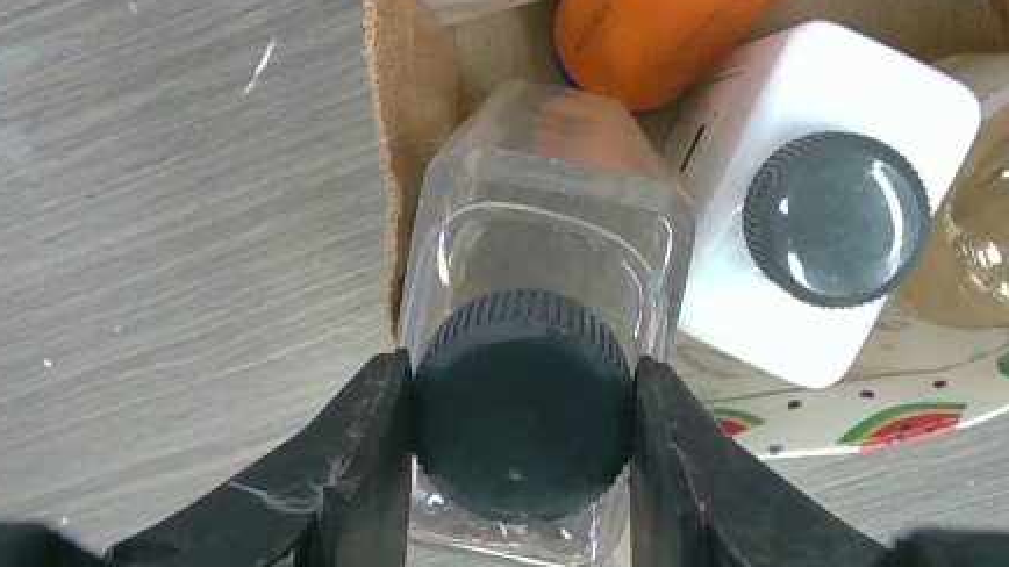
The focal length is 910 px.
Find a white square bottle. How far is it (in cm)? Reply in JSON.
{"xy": [819, 152], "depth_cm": 17.9}
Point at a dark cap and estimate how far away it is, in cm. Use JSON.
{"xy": [519, 426], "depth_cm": 13.4}
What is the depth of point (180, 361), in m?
0.386
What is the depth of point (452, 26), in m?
0.346
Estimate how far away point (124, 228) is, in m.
0.376
